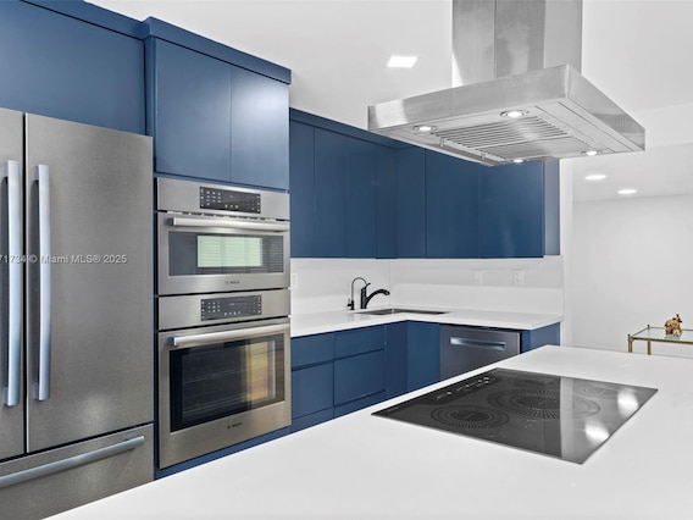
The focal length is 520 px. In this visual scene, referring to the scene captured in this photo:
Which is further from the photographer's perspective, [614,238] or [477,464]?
[614,238]

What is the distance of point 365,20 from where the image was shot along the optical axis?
2293 mm

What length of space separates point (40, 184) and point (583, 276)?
732 centimetres

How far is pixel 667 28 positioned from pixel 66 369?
9.45 ft

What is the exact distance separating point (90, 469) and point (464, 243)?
2.98 m

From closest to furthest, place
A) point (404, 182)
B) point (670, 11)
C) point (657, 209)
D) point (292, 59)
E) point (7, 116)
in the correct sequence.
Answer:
point (7, 116), point (670, 11), point (292, 59), point (404, 182), point (657, 209)

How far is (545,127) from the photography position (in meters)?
1.45

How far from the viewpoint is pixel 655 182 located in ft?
19.2

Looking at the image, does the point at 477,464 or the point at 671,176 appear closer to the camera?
the point at 477,464

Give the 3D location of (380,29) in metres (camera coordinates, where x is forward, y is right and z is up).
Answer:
(2.39, 0.15, 1.05)

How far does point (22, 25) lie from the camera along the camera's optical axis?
77.7 inches

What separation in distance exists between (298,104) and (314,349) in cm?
162

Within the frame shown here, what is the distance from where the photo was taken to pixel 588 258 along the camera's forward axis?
7.49m

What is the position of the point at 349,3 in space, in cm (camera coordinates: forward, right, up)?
(214, 1, 105)

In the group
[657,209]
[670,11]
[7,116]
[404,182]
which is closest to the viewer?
[7,116]

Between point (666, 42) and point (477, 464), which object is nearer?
point (477, 464)

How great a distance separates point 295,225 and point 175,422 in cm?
165

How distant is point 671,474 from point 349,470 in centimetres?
61

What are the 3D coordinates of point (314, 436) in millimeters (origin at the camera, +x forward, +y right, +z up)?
(1224, -75, -412)

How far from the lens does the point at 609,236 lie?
7.28 meters

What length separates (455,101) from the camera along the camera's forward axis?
1.33 metres

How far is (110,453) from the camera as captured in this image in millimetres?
2004

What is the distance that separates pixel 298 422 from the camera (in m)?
3.12
